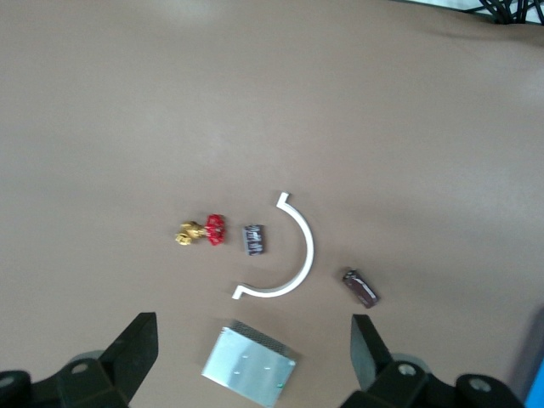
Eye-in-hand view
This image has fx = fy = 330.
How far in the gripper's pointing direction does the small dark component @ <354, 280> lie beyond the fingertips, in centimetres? 36.0
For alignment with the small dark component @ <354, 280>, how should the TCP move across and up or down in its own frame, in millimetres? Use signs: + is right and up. [+137, -88]
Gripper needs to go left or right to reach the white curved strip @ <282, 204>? right
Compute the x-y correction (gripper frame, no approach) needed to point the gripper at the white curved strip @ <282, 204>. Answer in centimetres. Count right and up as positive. [+2.2, +3.5]
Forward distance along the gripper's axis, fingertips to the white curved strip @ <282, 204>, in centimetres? 37.1
